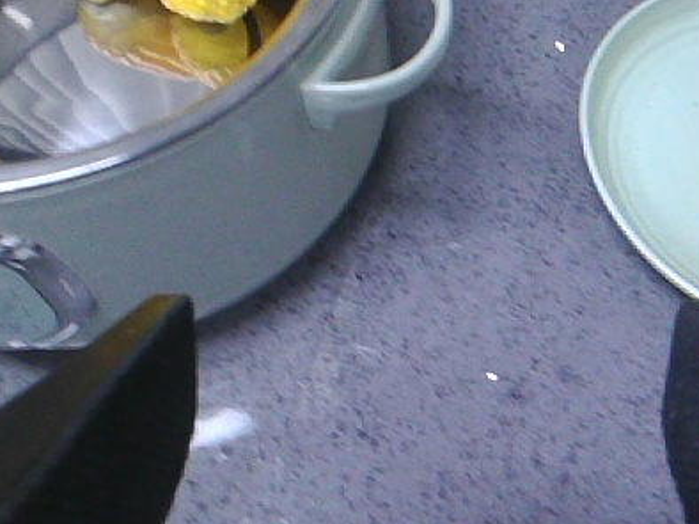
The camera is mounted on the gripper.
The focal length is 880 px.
- Please say distance from gripper finger tip until the pot near <59, 180>. Report lengths in inches.
- ~7 inches.
- Is the green plate near <678, 73> on the left or right of the gripper as seen in the photo?
- Right.
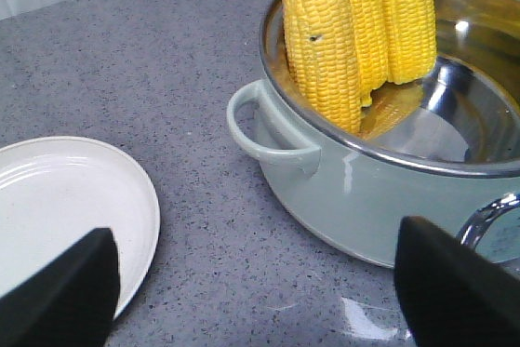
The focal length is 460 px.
- Please say distance from gripper finger tip until the cream plate near <42, 191>. Report lengths in inches.
- ~13 inches.
